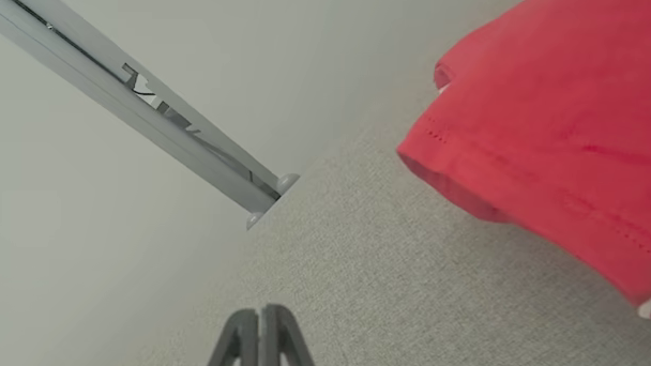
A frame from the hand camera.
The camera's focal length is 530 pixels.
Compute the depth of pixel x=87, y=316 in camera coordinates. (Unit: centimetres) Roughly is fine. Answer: about 81 cm
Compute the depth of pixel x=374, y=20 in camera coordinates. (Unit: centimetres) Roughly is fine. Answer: about 72 cm
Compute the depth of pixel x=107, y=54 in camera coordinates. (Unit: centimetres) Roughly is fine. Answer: about 67 cm
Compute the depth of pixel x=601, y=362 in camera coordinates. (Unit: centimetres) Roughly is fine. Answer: about 19 cm
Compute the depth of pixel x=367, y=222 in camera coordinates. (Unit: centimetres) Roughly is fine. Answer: about 33 cm
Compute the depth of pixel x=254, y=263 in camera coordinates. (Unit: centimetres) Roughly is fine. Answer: about 42 cm
